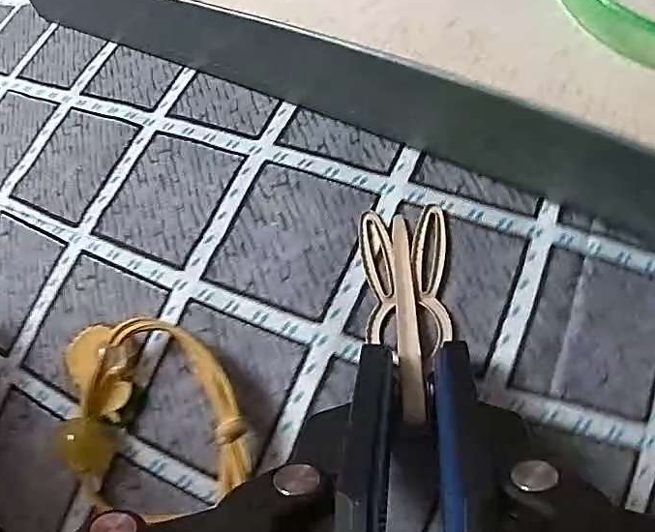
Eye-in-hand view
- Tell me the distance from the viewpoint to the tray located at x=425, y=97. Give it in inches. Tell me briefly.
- Close to 5.1in.
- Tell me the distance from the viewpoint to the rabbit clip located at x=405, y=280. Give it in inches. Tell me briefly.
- Close to 5.4in.
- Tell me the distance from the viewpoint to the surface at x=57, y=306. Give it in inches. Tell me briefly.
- Close to 6.0in.
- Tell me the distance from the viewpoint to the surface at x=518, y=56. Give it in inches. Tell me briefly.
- Close to 6.2in.
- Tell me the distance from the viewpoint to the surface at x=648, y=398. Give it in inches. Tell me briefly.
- Close to 4.6in.
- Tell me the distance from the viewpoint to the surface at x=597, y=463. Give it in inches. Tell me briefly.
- Close to 4.5in.
